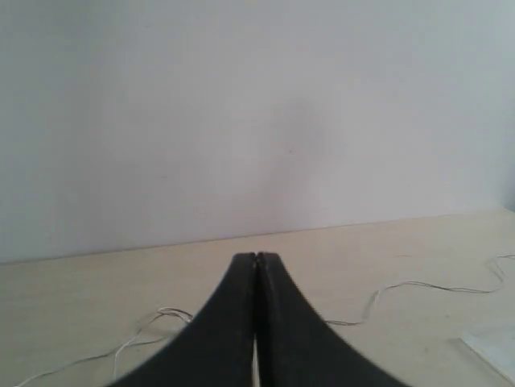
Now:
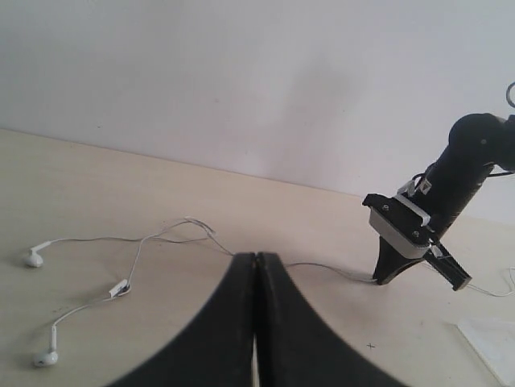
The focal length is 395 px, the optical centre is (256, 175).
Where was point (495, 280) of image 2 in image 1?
[484, 276]
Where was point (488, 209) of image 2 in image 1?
[458, 202]
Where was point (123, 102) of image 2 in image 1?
[69, 206]
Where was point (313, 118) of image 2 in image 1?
[265, 166]
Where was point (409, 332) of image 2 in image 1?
[415, 363]
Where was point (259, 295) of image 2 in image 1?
on the gripper
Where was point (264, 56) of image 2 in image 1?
[199, 122]
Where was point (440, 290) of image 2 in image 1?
[435, 304]
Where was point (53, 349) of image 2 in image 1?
out of view
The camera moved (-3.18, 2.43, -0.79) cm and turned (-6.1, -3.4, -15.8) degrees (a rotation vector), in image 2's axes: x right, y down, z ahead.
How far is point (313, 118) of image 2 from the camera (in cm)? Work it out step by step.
Match in image 1: (265, 166)
Lens distortion: small
Without the rotation = (265, 166) rotated by (6.1, 3.4, 15.8) degrees = (296, 130)
Shift in x = 296 - 313 = -17 px
Pixels from centre = 296 - 256 = 40 px
Depth = (focal length · move right - pixels from centre · move ahead) / shift = (395 · (-3.18) - 40 · (-0.79)) / (-17) = (-1256.1 - (-31.6)) / (-17) = -1224.5 / (-17) = 72.0 cm
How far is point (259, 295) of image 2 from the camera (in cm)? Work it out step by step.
Match in image 1: it moves with the camera, so can't triangulate
Depth by eye ≈ 9.5 cm
